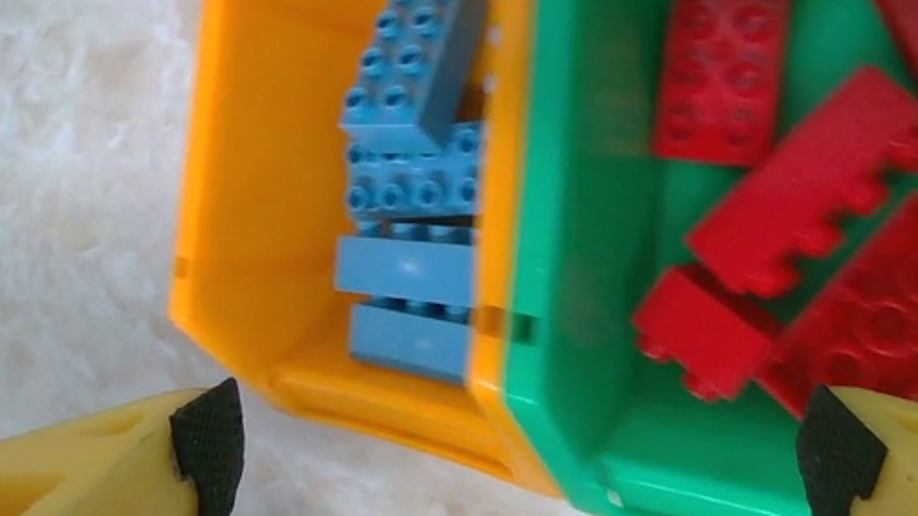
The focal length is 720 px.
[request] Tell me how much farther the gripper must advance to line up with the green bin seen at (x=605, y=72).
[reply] Something like 0.104m.
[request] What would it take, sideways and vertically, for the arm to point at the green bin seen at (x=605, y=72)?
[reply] I'd say 0.023m to the right and 0.011m up.
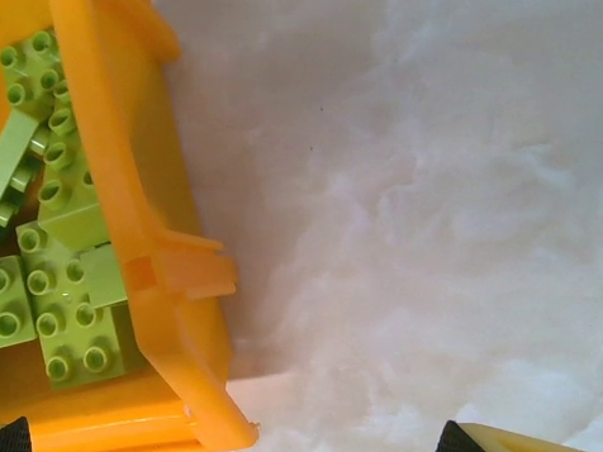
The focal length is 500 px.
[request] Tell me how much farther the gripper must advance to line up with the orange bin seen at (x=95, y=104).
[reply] Something like 0.053m.
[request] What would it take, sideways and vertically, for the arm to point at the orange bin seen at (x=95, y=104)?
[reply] I'd say 0.032m to the left and 0.055m up.
